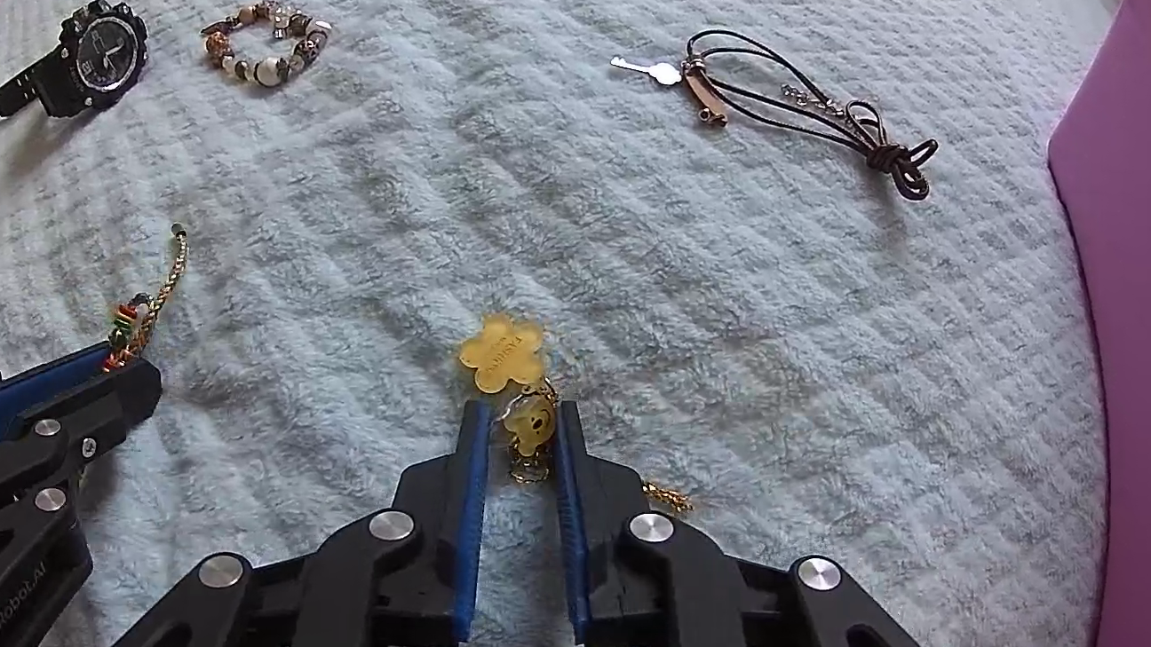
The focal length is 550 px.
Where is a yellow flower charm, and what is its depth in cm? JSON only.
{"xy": [502, 355], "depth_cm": 12.7}
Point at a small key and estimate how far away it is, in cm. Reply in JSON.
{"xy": [664, 74], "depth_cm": 17.6}
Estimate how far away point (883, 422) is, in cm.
11.7
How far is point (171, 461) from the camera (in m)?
0.118
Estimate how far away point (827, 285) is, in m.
0.136
